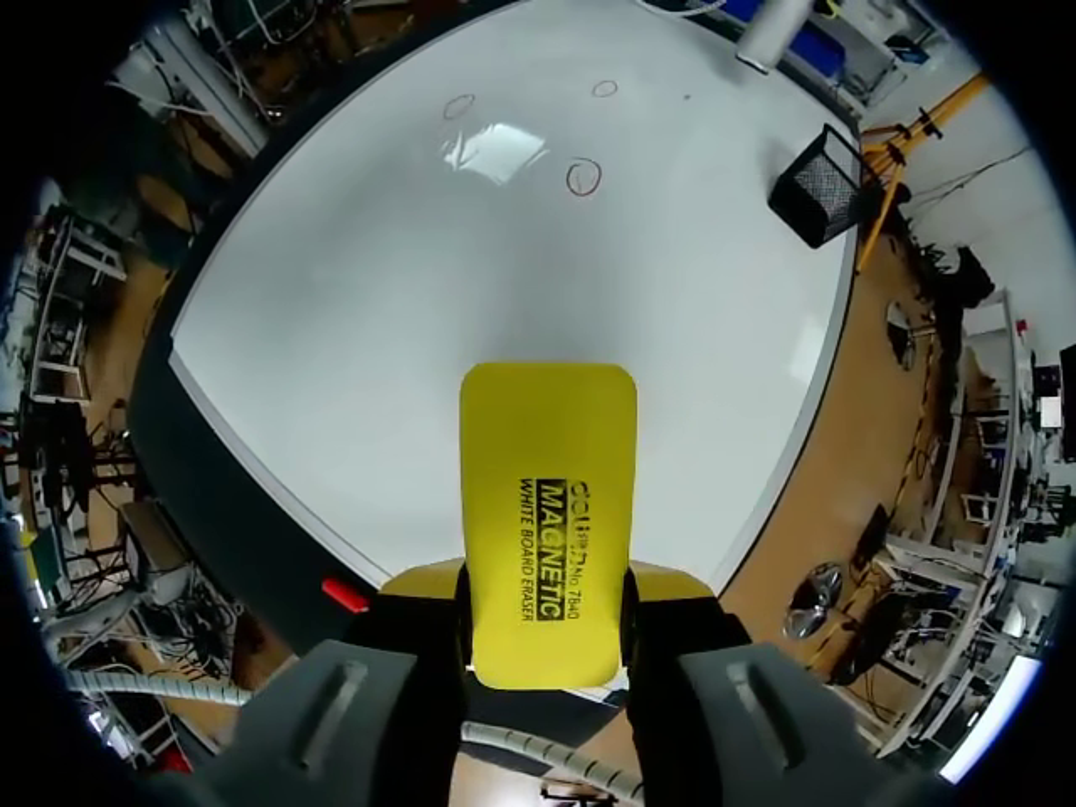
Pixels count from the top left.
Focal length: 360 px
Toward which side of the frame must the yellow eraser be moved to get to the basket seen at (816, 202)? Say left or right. right
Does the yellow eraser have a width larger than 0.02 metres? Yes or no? yes
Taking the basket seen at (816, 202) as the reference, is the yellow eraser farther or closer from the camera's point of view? closer
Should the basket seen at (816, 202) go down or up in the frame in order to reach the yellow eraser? down
